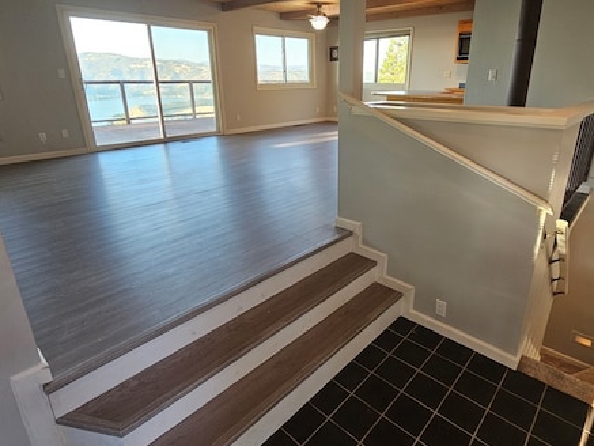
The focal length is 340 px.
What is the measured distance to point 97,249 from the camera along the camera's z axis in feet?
7.99

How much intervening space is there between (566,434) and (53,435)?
88.8 inches

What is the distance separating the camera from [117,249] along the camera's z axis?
7.96 ft

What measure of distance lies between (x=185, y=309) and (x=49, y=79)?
4816 millimetres

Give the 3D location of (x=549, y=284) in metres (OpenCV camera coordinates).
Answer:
(1.86, 0.45, 2.36)

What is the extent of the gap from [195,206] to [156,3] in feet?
14.2

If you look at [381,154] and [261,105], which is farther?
[261,105]

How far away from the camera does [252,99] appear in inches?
274

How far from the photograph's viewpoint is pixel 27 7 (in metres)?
4.49

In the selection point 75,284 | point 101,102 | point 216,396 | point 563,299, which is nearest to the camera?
point 216,396

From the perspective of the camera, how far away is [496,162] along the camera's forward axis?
175 cm

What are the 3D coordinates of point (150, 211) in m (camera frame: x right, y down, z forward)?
(-1.25, -0.12, 3.07)

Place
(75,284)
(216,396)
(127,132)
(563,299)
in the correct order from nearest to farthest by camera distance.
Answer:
(216,396) → (75,284) → (563,299) → (127,132)

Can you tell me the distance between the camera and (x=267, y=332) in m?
1.83

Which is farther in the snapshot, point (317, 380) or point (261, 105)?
point (261, 105)

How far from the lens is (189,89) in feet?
20.5

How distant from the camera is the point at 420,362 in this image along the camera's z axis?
2050 mm

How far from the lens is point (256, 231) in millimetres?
2587

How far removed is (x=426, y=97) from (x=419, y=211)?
6.80 feet

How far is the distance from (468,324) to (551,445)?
69 centimetres

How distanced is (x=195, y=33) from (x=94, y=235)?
491 centimetres

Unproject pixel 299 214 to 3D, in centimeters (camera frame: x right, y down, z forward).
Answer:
(4, -9, 287)

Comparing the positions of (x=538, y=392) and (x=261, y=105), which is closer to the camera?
(x=538, y=392)
